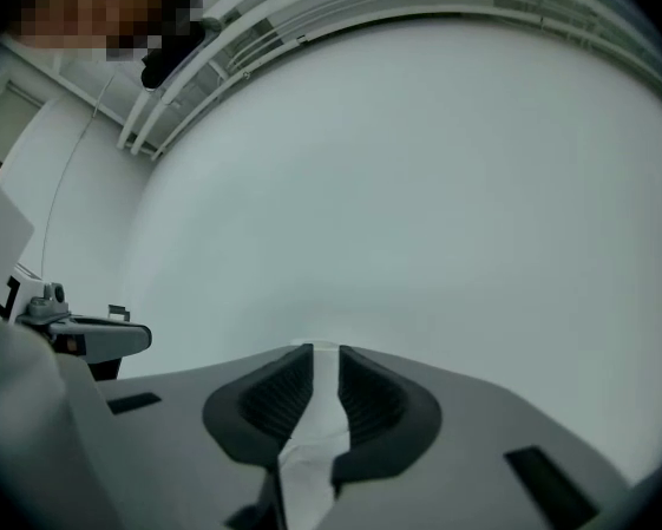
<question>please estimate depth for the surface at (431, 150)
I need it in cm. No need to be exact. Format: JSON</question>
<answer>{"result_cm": 23}</answer>
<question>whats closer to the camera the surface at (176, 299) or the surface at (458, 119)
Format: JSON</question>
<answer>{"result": "surface at (458, 119)"}</answer>
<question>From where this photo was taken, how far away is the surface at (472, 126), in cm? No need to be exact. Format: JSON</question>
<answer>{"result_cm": 20}</answer>
